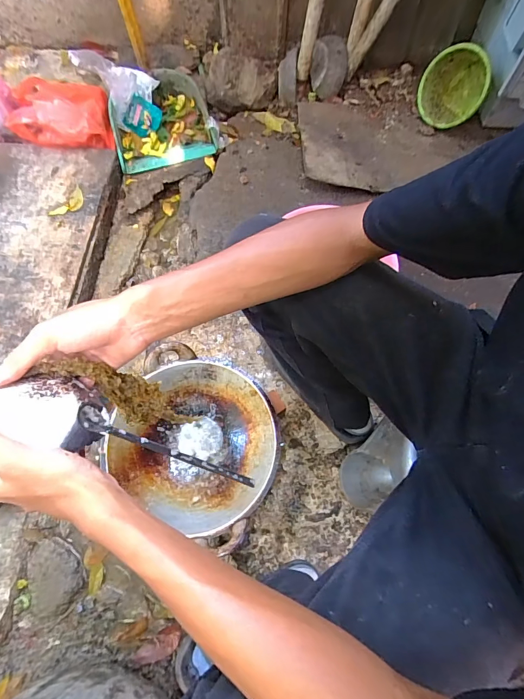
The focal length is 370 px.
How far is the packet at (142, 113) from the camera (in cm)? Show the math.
Endpoints: (126, 108), (159, 127)
True span ≈ 10.6 cm
Span in pixels = √((159 − 126)² + (127 − 108)²) = 38 px
Depth = focal length × true span ÷ span in pixels = 370 × 10.6 ÷ 38 = 103.2 cm
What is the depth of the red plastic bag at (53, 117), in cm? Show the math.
Endpoints: (5, 118), (113, 134)
True span ≈ 29.4 cm
Span in pixels = √((113 − 5)² + (134 − 118)²) = 109 px
Depth = focal length × true span ÷ span in pixels = 370 × 29.4 ÷ 109 = 99.8 cm
